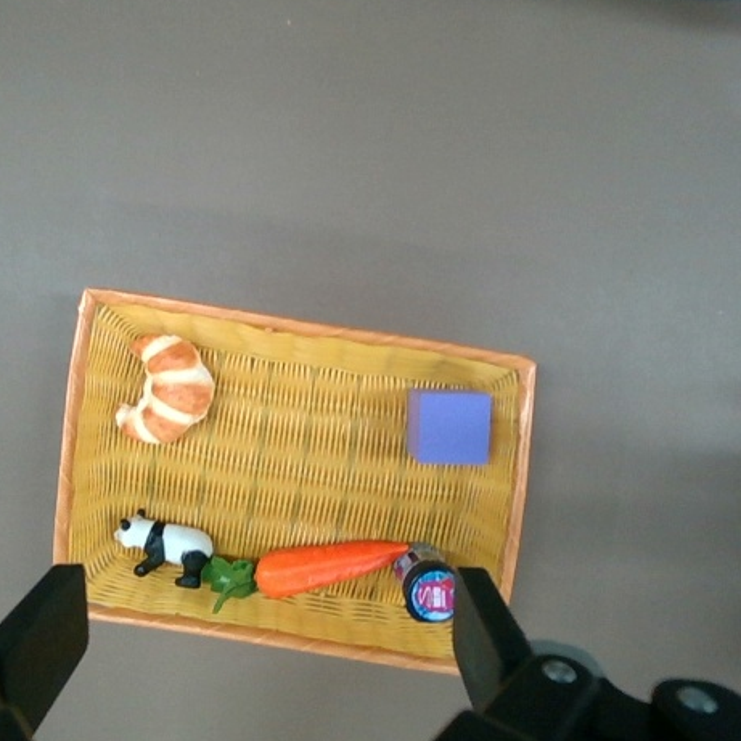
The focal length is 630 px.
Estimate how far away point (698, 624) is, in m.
0.605
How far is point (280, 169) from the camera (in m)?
0.589
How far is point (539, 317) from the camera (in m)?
0.595
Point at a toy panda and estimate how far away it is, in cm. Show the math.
Position in the image: (177, 545)
Edge pixels: (114, 533), (203, 565)
Apparent size = sqrt((203 - 114)**2 + (565 - 533)**2) = 95 px
Actual size ~ 8.7 cm
Depth = focal length * actual size / apparent size = 630 * 8.7 / 95 = 57.7 cm
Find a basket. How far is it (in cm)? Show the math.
Position in the image: (298, 458)
Edge pixels: (62, 448), (520, 519)
Apparent size = sqrt((520 - 62)**2 + (519 - 448)**2) = 463 px
Actual size ~ 39.6 cm
Depth = focal length * actual size / apparent size = 630 * 39.6 / 463 = 53.9 cm
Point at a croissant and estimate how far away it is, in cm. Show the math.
Position in the image: (177, 397)
Edge pixels: (156, 443), (180, 338)
Apparent size = sqrt((180 - 156)**2 + (443 - 338)**2) = 108 px
Actual size ~ 9.5 cm
Depth = focal length * actual size / apparent size = 630 * 9.5 / 108 = 55.4 cm
